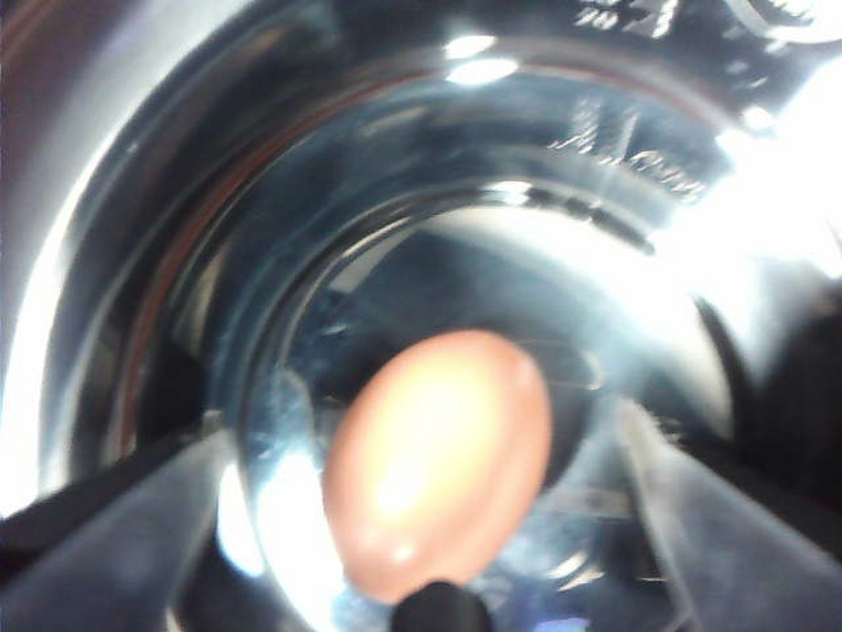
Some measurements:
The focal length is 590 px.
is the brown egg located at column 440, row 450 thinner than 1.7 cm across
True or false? false
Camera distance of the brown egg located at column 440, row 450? 10.8 cm
